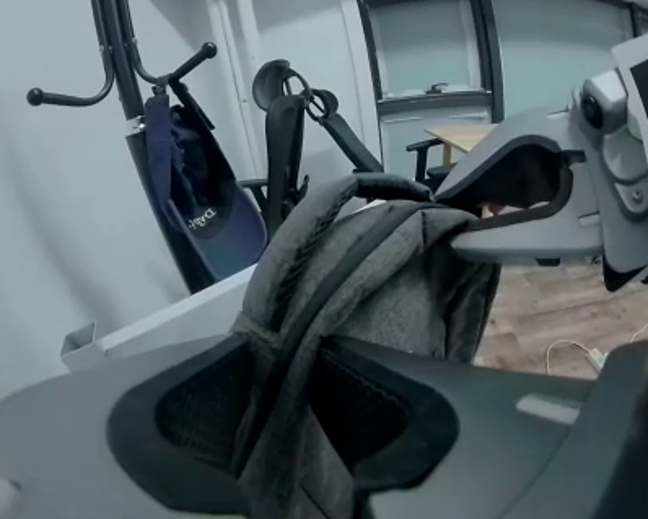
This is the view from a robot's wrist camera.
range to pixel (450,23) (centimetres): 122
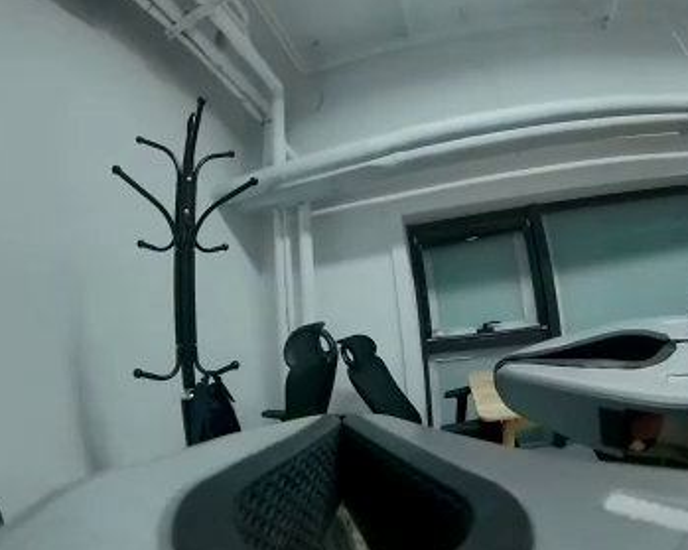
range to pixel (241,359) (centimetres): 193
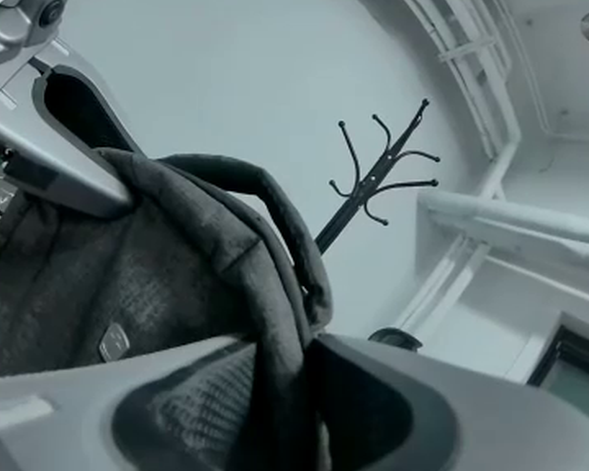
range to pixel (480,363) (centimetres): 127
